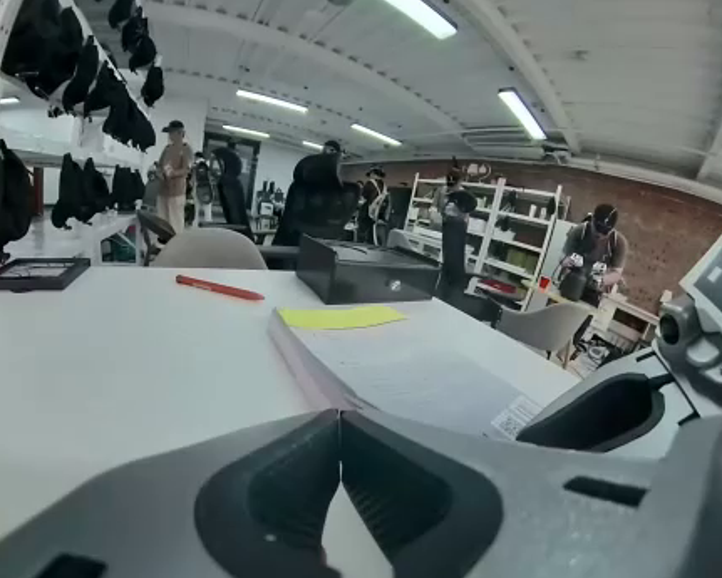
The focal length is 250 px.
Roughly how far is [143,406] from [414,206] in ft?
16.82

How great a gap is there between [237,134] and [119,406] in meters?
5.86

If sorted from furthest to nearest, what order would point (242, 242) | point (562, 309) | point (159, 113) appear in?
1. point (159, 113)
2. point (562, 309)
3. point (242, 242)

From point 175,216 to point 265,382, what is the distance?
10.139ft

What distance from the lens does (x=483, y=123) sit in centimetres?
354.0

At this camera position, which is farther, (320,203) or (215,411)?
(320,203)

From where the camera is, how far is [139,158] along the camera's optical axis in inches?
55.85

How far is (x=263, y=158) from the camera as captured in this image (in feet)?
15.12

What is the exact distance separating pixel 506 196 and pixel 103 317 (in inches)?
183.39

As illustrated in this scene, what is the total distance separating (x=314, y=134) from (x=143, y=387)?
567.1 centimetres

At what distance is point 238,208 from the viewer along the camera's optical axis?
117.5 cm

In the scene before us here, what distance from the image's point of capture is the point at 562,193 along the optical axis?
3.24 m

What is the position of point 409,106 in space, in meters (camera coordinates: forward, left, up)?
(3.319, -0.785, 2.741)

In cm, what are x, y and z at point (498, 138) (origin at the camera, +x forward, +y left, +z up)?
(358.4, -230.4, 245.3)

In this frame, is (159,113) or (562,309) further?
(159,113)

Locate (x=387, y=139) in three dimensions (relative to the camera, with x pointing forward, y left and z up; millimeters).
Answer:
(4450, -559, 2856)

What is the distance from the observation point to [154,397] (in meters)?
0.14

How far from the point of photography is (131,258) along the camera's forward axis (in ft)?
6.36

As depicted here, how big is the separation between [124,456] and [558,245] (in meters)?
4.26

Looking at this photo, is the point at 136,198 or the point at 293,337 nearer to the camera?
the point at 293,337

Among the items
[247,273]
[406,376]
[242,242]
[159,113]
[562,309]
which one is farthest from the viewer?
[159,113]

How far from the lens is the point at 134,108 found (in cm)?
86.1

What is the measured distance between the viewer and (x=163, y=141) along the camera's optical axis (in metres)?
3.42
